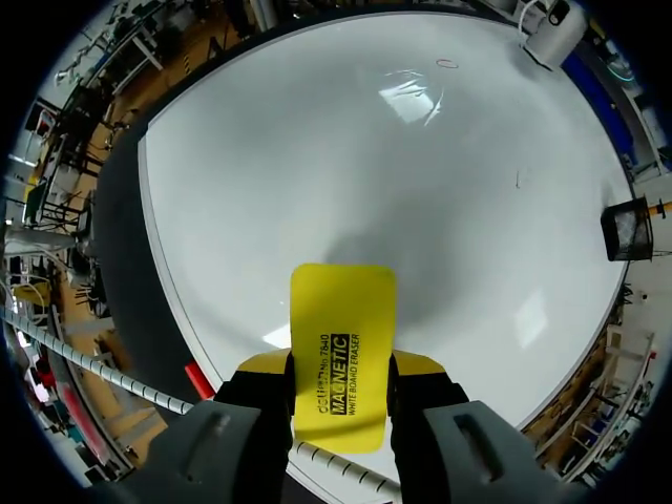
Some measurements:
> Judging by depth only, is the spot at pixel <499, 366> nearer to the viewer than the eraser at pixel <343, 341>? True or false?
false
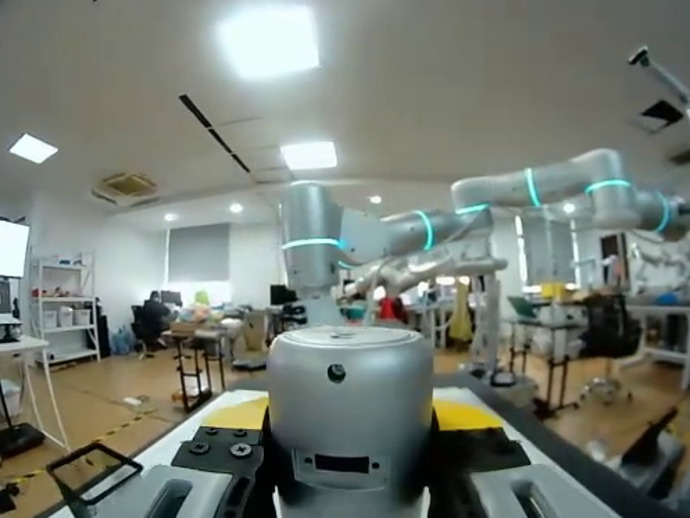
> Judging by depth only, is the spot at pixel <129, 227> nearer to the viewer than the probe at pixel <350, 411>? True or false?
false
